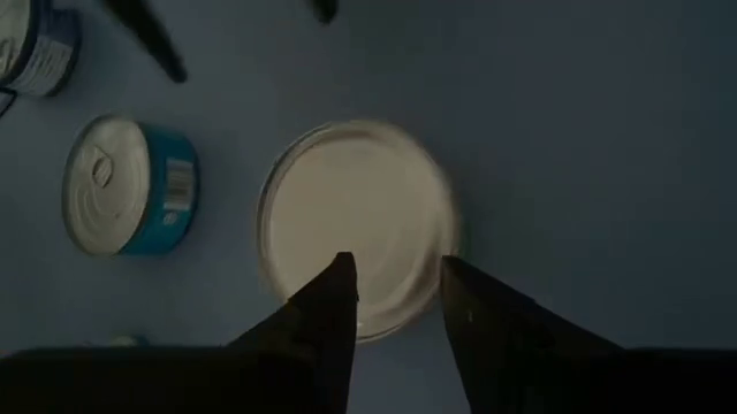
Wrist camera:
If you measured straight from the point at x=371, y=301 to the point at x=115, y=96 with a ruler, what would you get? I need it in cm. 25.8 centimetres.
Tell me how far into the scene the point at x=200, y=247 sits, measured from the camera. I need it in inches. 8.8 inches.
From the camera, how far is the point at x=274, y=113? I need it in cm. 20.7 centimetres.
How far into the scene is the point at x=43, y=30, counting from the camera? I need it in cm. 27.4 centimetres.
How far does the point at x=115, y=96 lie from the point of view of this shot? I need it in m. 0.271 metres.
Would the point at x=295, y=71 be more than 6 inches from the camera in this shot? Yes.
